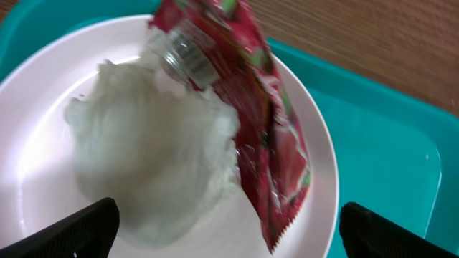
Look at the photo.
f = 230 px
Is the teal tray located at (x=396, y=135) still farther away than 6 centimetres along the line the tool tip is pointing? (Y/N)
Y
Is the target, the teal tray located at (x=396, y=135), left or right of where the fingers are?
Right
